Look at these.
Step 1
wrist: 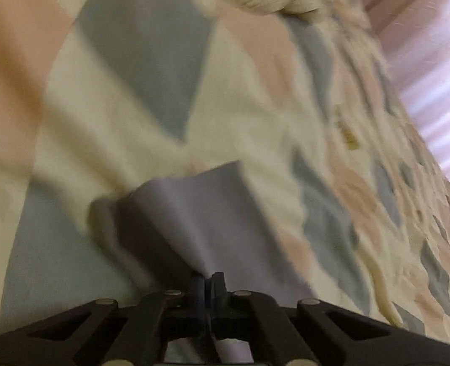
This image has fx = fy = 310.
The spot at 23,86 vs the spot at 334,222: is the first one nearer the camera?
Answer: Yes
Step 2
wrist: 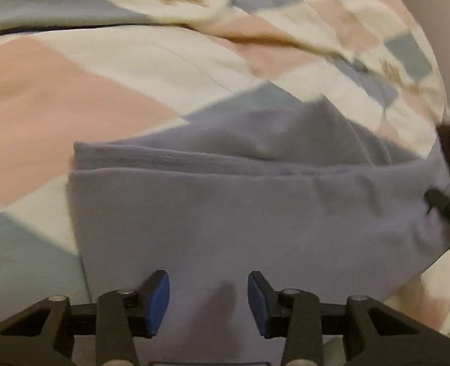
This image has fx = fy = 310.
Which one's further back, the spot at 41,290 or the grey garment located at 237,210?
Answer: The grey garment located at 237,210
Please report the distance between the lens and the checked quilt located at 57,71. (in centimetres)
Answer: 18.3 centimetres
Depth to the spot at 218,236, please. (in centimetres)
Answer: 16.9 centimetres
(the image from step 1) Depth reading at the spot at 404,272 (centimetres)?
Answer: 44.0 centimetres
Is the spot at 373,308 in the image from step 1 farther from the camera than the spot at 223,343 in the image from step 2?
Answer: Yes
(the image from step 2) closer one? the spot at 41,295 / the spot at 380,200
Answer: The spot at 41,295
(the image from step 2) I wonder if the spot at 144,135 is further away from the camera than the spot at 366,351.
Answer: Yes
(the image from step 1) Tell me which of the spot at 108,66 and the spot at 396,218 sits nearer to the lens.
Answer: The spot at 108,66
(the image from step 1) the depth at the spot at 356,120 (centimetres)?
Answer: 54.9 centimetres
